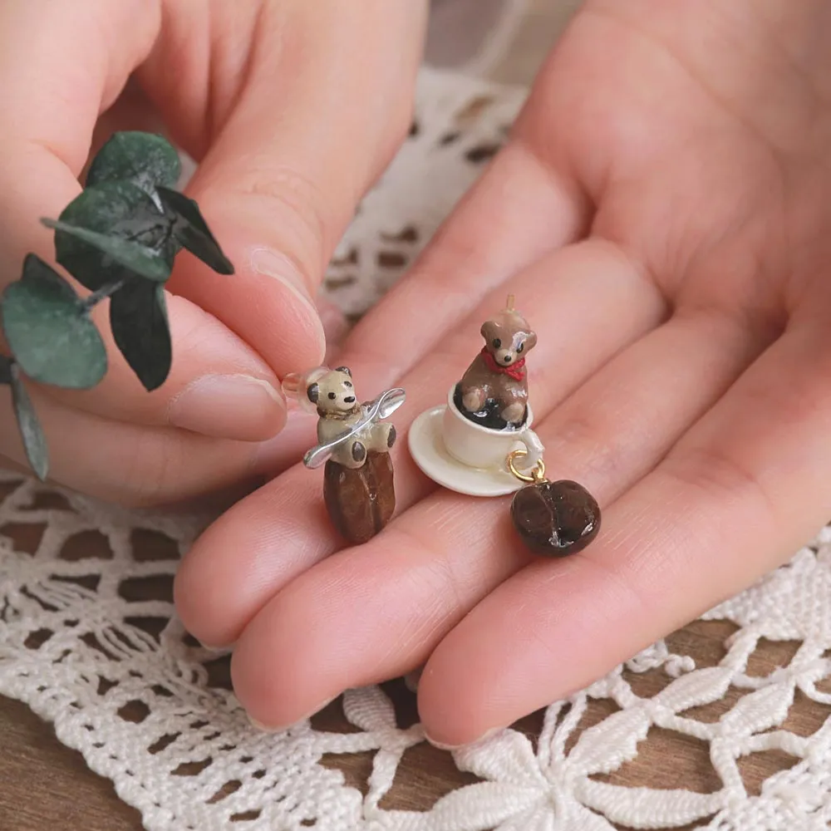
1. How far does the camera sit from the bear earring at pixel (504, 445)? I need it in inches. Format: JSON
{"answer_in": 6.9}
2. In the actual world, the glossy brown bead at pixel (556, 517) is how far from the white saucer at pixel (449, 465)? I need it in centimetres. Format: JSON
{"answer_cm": 1.8}
